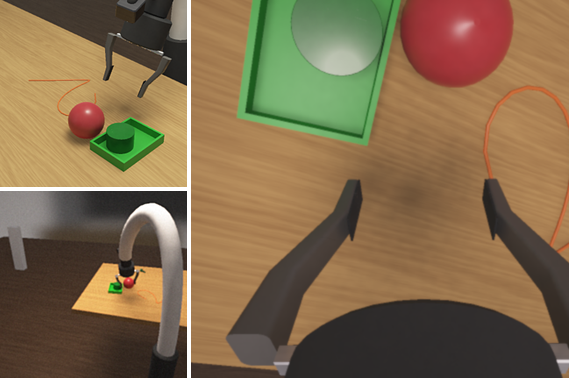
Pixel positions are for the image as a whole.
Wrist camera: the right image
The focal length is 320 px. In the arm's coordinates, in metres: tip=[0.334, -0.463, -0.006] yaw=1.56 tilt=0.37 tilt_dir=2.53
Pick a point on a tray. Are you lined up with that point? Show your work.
Tray: pixel (287, 73)
Where the gripper would land: (403, 159)
Gap right in the picture ≈ -0.076 m
Gap up in the picture ≈ 0.062 m
Picture right, in the arm's axes = (cos(yaw), sin(yaw)) = (cos(1.56), sin(1.56)) = (0.011, 1.000)
Picture up, in the arm's axes = (-sin(yaw), cos(yaw)) = (-1.000, 0.011)
Move = gap right × picture right + gap up × picture up = -0.076 × (0.011, 1.000) + 0.062 × (-1.000, 0.011) = (-0.063, -0.075) m
New position = tip + move = (0.334, -0.463) + (-0.063, -0.075) = (0.271, -0.538) m
Length of the move = √((-0.063)² + (-0.075)²) = 0.098 m
Lined up (within 0.02 m)? 0.098 ≥ 0.02, so no
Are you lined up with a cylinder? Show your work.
Cylinder: pixel (337, 27)
Where the gripper would land: (403, 159)
Gap right in the picture ≈ -0.042 m
Gap up in the picture ≈ 0.087 m
Picture right, in the arm's axes = (cos(yaw), sin(yaw)) = (cos(1.56), sin(1.56)) = (0.011, 1.000)
Picture up, in the arm's axes = (-sin(yaw), cos(yaw)) = (-1.000, 0.011)
Move = gap right × picture right + gap up × picture up = -0.042 × (0.011, 1.000) + 0.087 × (-1.000, 0.011) = (-0.087, -0.041) m
New position = tip + move = (0.334, -0.463) + (-0.087, -0.041) = (0.247, -0.504) m
Length of the move = √((-0.087)² + (-0.041)²) = 0.096 m
Lined up (within 0.02 m)? 0.096 ≥ 0.02, so no
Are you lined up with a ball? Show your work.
Ball: pixel (456, 25)
Where the gripper would land: (403, 159)
Gap right in the picture ≈ 0.017 m
Gap up in the picture ≈ 0.085 m
Picture right, in the arm's axes = (cos(yaw), sin(yaw)) = (cos(1.56), sin(1.56)) = (0.011, 1.000)
Picture up, in the arm's axes = (-sin(yaw), cos(yaw)) = (-1.000, 0.011)
Move = gap right × picture right + gap up × picture up = 0.017 × (0.011, 1.000) + 0.085 × (-1.000, 0.011) = (-0.085, 0.018) m
New position = tip + move = (0.334, -0.463) + (-0.085, 0.018) = (0.249, -0.445) m
Length of the move = √((-0.085)² + 0.018²) = 0.087 m
Lined up (within 0.02 m)? 0.087 ≥ 0.02, so no
